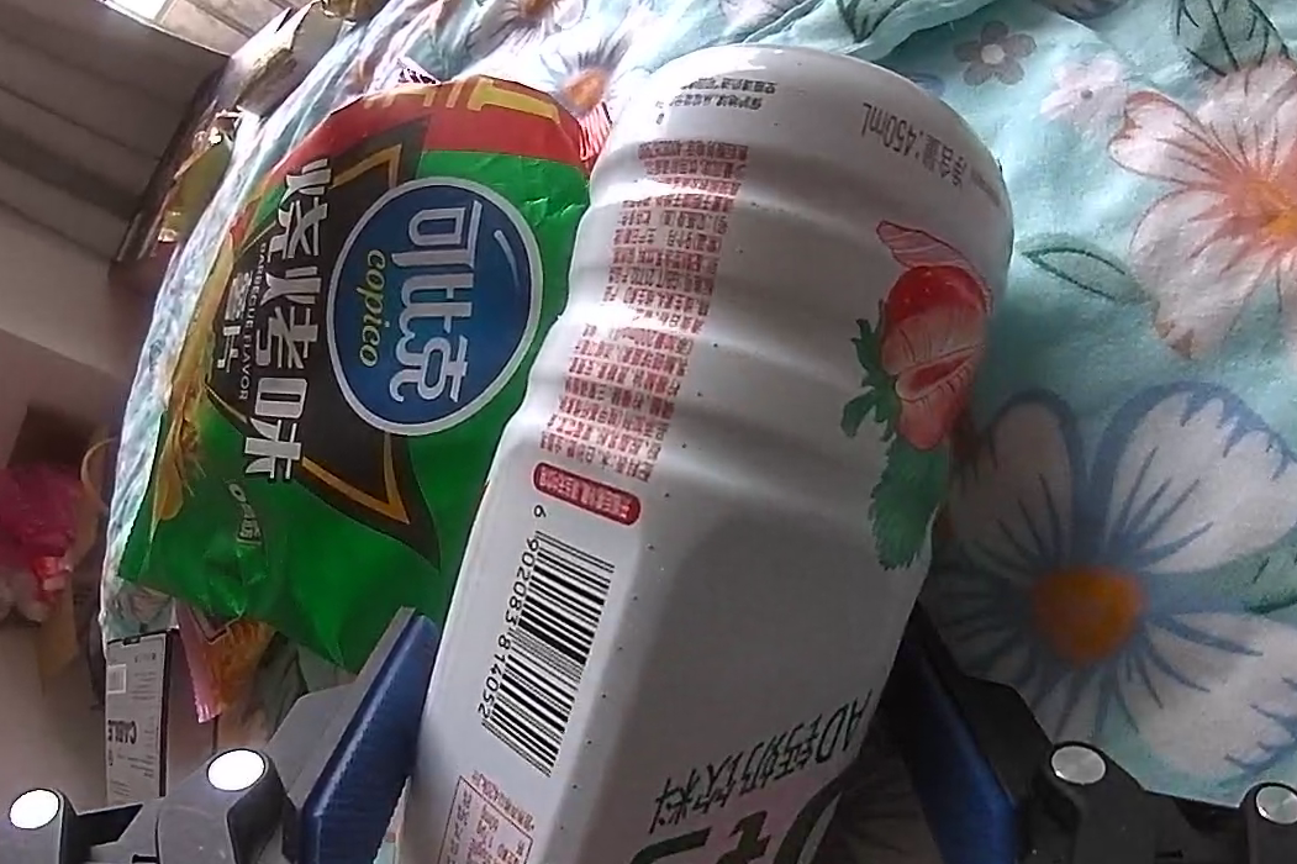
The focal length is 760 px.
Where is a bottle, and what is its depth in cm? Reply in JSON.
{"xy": [696, 546], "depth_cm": 7.5}
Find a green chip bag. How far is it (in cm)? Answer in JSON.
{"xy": [381, 294], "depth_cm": 15.8}
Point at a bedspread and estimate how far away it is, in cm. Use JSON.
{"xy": [1286, 506], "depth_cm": 7.8}
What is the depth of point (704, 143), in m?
0.087
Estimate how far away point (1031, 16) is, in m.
0.123
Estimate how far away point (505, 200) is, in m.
0.151
